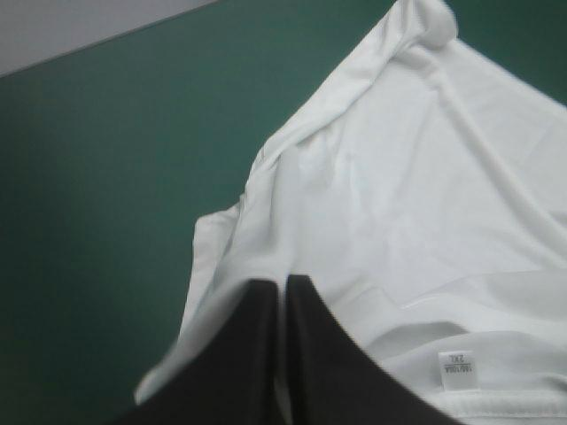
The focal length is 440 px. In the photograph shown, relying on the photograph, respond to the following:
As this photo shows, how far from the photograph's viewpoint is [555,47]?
59.0cm

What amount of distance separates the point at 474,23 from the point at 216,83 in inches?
14.38

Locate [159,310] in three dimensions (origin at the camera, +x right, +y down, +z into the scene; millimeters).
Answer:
(-104, 104, 381)

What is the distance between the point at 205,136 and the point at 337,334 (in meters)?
0.41

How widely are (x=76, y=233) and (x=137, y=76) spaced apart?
0.21 meters

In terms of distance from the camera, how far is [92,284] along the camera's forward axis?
15.31 inches

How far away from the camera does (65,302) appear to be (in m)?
0.38

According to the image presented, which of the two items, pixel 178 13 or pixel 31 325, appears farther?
pixel 178 13

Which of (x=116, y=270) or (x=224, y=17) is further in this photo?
(x=224, y=17)

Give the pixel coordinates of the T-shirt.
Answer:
(417, 194)

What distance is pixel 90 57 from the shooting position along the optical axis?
534 millimetres

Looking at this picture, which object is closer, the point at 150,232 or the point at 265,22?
the point at 150,232

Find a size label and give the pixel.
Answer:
(456,370)

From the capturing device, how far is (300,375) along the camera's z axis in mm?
78

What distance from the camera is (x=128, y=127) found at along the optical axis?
48.1cm

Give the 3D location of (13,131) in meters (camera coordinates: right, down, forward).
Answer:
(-0.283, -0.063, 0.470)

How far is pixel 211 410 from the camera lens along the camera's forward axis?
6.1cm

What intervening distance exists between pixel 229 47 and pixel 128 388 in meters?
0.40

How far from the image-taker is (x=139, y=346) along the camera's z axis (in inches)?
14.34
